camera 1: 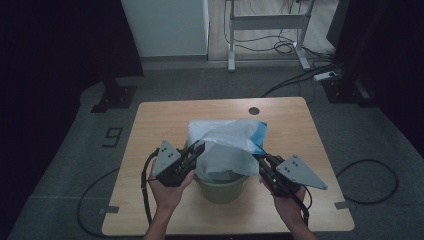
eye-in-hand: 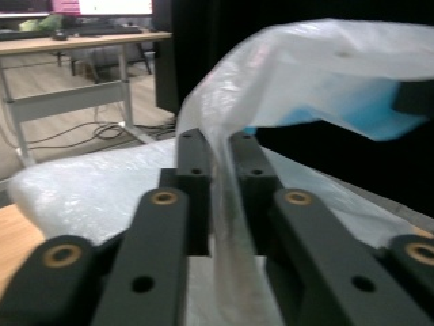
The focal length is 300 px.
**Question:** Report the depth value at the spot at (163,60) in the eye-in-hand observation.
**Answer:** 198cm

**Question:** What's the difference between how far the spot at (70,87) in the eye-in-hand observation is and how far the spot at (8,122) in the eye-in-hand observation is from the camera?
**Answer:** 87cm

